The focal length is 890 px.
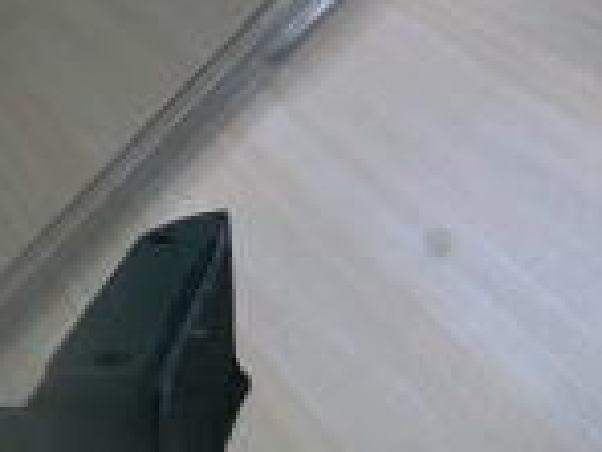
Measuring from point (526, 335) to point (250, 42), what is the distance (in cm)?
11.1

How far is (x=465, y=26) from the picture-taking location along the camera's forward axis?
20.5 centimetres

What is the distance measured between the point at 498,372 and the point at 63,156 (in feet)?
0.464

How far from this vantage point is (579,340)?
0.157 metres

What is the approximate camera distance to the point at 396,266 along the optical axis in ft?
0.602

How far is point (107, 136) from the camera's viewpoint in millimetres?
245

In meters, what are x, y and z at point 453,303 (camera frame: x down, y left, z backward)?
(0.015, -0.031, -0.173)

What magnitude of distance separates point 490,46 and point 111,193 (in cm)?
10.2

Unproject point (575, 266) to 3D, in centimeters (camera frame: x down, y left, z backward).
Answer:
(0.8, -5.3, -16.5)

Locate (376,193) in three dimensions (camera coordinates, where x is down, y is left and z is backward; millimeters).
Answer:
(-7, -17, -195)

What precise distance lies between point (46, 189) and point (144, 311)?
6.85 inches

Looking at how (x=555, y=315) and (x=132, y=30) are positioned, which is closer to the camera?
(x=555, y=315)

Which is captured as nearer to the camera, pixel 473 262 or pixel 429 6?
pixel 473 262

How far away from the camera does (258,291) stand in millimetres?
197

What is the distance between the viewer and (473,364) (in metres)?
0.165

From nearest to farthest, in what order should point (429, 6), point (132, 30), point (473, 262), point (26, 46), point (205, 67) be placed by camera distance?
point (473, 262) < point (429, 6) < point (205, 67) < point (132, 30) < point (26, 46)

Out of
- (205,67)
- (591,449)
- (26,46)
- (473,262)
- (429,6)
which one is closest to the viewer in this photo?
(591,449)

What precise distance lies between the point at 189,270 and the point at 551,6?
138 millimetres

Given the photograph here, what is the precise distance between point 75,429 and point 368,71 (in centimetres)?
15.5

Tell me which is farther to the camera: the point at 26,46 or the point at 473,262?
the point at 26,46

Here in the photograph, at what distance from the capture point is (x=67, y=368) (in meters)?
0.074

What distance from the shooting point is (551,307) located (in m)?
0.163

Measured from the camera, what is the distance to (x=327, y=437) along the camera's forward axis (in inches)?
6.79
